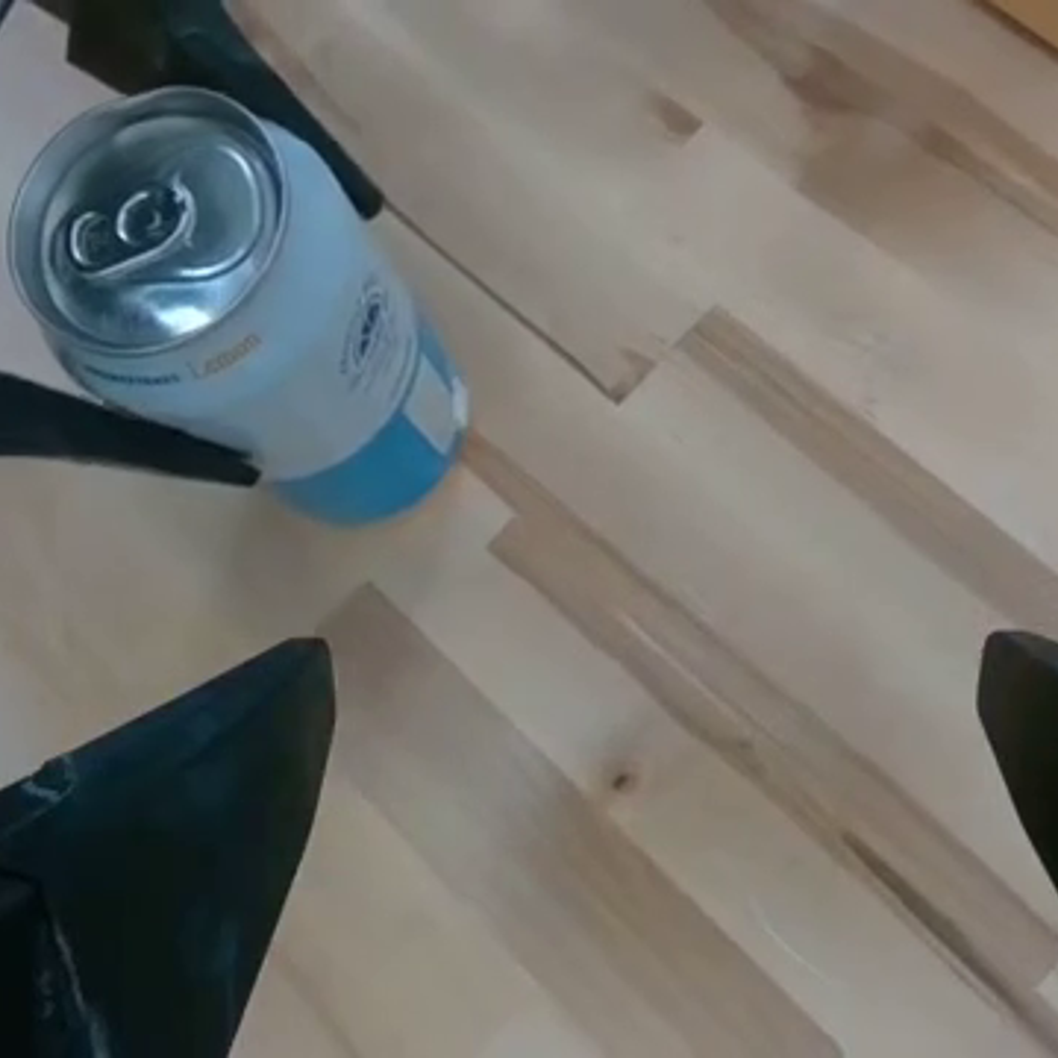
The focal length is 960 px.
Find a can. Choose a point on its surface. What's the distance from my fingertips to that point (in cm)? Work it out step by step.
Where the fingertips would meet: pixel (683, 688), depth ≈ 10.9 cm
Can: pixel (230, 295), depth ≈ 18.0 cm
Ahead = object depth - fingertip depth = 18.0 - 10.9 = 7.1 cm
Right of the fingertips ≈ -7.8 cm
Down from the fingertips ≈ -6.2 cm
Total distance = √(ahead² + right² + down²) = √(7.1² + (-7.8)² + (-6.2)²) = 12.2 cm
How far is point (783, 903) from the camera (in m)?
0.25
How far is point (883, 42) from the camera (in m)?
0.30
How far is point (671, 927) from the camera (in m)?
0.25
